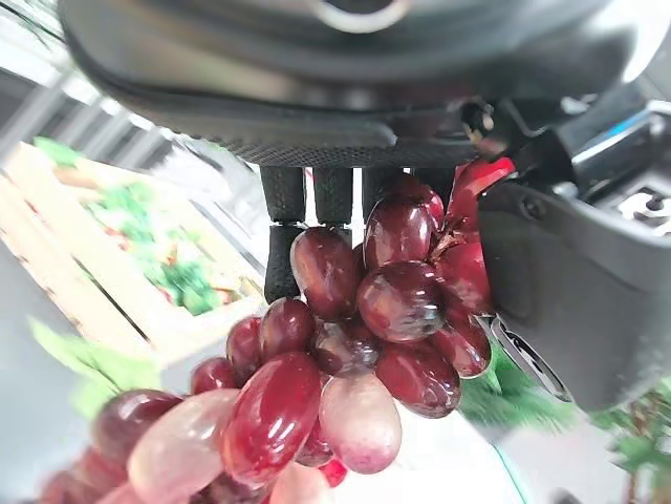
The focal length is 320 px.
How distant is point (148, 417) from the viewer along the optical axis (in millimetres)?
81

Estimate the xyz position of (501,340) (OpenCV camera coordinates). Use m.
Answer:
(0.039, 0.020, 0.083)

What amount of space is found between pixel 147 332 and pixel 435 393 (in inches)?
19.75

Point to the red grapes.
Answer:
(356, 347)

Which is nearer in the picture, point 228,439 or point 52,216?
point 228,439

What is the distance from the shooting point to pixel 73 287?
0.475 m

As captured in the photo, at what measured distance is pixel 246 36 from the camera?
42 mm

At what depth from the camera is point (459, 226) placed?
0.090 metres

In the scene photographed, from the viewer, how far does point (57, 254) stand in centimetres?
47.8

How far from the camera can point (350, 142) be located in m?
0.060

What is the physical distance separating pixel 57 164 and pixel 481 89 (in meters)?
0.704

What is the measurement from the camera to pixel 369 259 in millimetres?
93

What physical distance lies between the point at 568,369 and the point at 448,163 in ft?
0.182

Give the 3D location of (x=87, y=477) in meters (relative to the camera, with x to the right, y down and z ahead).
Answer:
(-0.072, 0.058, 0.085)

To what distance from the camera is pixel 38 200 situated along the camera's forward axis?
1.578 ft

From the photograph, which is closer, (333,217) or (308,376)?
(308,376)

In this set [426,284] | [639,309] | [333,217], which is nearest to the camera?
[639,309]

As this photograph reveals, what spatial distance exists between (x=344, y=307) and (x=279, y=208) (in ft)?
0.196
